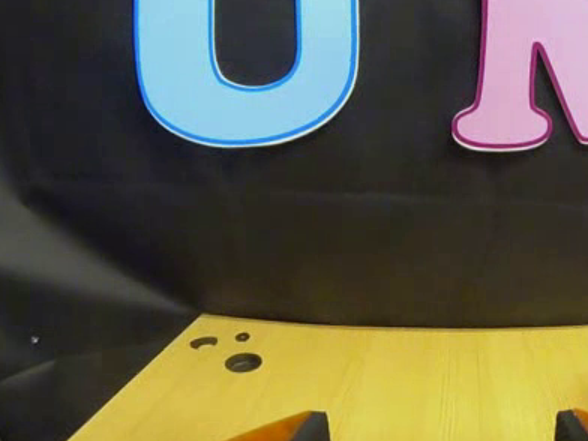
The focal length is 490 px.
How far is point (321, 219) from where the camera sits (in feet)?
2.050

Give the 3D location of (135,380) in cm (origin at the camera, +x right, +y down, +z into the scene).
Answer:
(-23.5, 24.5, 61.8)

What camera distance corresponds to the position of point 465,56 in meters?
0.492

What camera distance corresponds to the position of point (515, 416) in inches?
17.86

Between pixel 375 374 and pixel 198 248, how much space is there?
31.4 centimetres

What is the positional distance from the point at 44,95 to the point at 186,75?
0.256m

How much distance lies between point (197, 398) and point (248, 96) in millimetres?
425

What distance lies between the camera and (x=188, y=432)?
19.82 inches

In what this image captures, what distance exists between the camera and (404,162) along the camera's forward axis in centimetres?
56.3

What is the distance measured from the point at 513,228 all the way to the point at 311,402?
35.5cm

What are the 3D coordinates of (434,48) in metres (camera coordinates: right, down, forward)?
(0.151, -0.224, 0.500)

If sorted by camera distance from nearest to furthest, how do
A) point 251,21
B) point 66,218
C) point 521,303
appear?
point 251,21 < point 521,303 < point 66,218

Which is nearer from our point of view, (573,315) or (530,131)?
(530,131)

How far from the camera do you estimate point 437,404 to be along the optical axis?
50.6 cm

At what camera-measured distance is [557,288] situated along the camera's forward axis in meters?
0.579

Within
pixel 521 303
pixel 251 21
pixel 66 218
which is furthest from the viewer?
pixel 66 218

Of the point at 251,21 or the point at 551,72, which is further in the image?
the point at 251,21

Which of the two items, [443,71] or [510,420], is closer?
[510,420]

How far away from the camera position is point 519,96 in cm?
48.7

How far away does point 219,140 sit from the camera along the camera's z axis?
1.955ft

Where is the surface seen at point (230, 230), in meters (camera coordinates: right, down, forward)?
(-0.089, 0.015, 0.664)

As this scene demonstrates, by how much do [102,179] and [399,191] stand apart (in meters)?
0.425

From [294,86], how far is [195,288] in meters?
0.372
